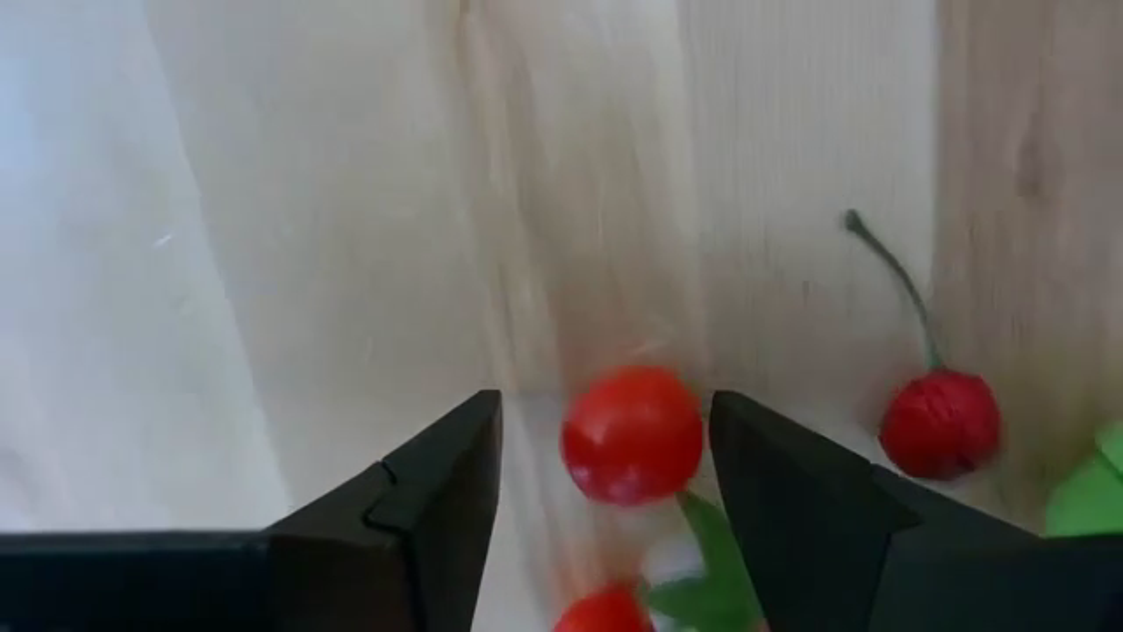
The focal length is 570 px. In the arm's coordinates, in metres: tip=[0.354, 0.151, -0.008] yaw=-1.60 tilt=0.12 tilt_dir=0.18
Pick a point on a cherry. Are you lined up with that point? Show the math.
Cherry: at (634, 436)
Where the gripper would land: (618, 420)
Error right in the picture ≈ 0.002 m
Error up in the picture ≈ 0.002 m
Picture right, in the arm's axes = (cos(yaw), sin(yaw)) = (cos(-1.60), sin(-1.60)) = (-0.029, -1.000)
Picture up, in the arm's axes = (-sin(yaw), cos(yaw)) = (1.000, -0.029)
Move = error right × picture right + error up × picture up = 0.002 × (-0.029, -1.000) + 0.002 × (1.000, -0.029) = (0.002, -0.002) m
Goal = tip + move = (0.354, 0.151) + (0.002, -0.002) = (0.356, 0.149) m
Length of the move = √(0.002² + (-0.002)²) = 0.003 m
Lined up (within 0.02 m)? 0.003 < 0.02, so yes
